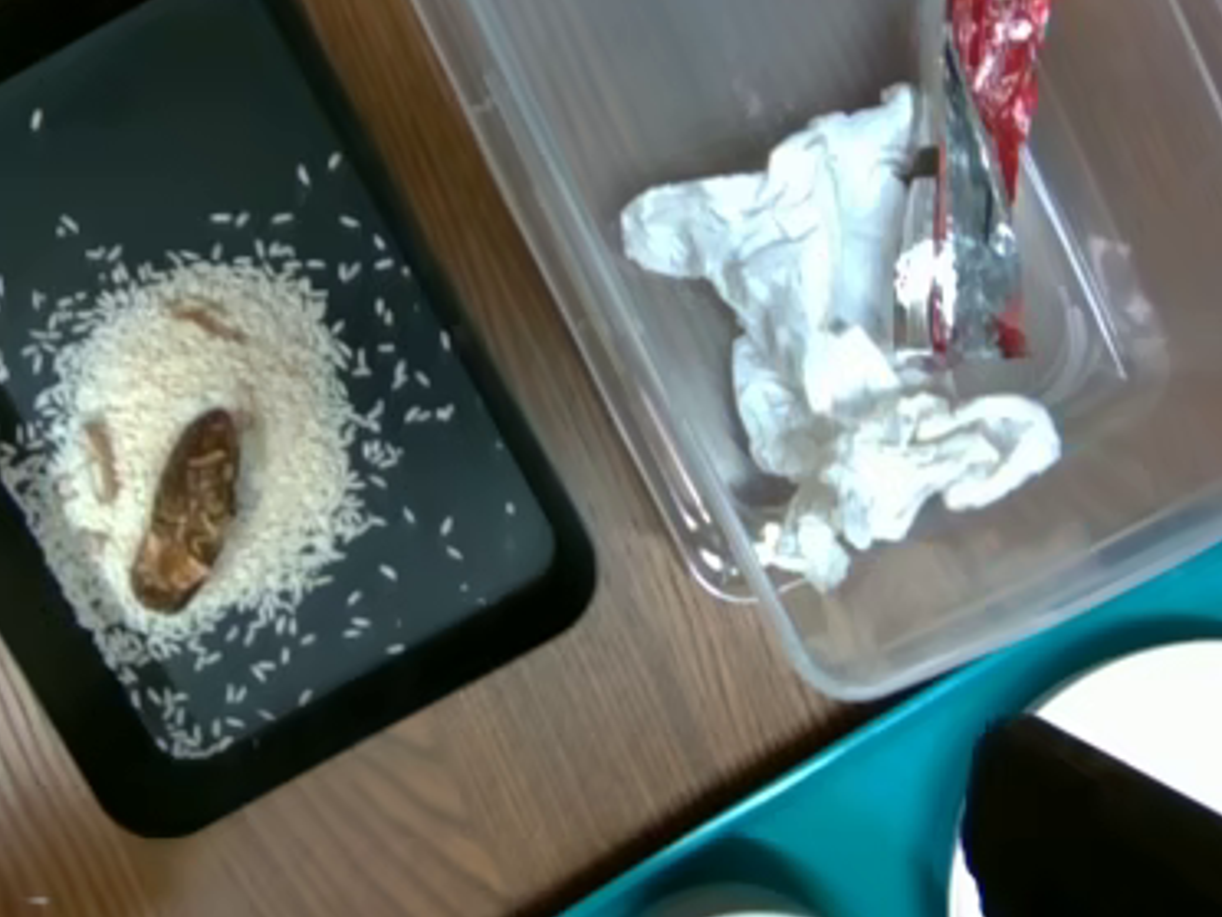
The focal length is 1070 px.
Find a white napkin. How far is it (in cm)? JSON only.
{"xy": [783, 231], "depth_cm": 33.4}
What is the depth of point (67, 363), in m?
0.38
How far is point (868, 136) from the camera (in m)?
0.34
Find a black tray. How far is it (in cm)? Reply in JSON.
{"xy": [119, 103], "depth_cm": 37.7}
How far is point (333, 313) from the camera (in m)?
0.38
